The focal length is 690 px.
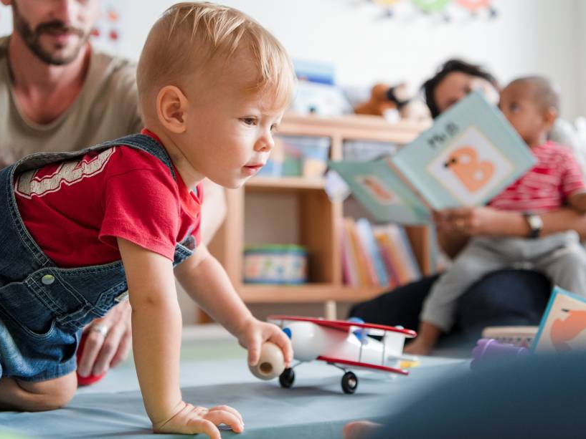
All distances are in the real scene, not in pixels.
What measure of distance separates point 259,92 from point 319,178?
163 centimetres

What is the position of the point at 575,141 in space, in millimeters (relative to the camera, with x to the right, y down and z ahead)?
(783, -217, 1905)

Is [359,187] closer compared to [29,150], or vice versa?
[29,150]

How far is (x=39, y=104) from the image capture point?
1.23 meters

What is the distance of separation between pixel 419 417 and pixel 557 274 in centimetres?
130

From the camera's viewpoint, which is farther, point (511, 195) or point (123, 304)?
point (511, 195)

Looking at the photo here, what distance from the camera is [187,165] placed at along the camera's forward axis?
73 centimetres

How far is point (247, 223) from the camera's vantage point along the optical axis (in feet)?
8.31

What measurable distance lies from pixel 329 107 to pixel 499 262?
975 mm

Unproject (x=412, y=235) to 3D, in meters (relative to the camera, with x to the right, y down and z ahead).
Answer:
(0.43, 0.06, 2.52)

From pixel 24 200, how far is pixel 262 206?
183 cm

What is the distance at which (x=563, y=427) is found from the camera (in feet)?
0.95

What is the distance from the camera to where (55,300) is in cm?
74

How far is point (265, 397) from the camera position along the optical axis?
2.68 ft

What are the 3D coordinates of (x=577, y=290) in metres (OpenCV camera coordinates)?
(0.60, 0.15, 1.46)

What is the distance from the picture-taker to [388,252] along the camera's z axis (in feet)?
7.94

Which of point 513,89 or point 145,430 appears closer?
point 145,430

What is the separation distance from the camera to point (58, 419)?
729 mm

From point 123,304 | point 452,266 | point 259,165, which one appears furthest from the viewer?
point 452,266

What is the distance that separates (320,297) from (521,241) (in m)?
0.84

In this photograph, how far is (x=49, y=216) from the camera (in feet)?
2.35

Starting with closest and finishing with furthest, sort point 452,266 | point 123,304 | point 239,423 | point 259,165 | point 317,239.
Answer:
1. point 239,423
2. point 259,165
3. point 123,304
4. point 452,266
5. point 317,239

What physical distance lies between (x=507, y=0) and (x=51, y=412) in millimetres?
2693
